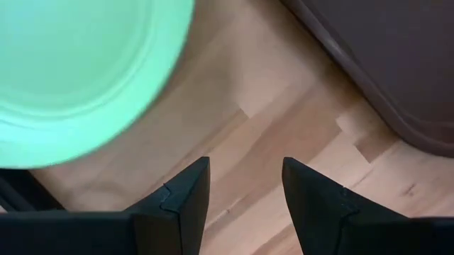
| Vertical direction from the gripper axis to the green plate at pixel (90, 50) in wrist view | up |
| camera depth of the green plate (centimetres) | 18 |
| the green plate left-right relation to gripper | left |
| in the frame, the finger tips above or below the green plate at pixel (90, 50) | below |
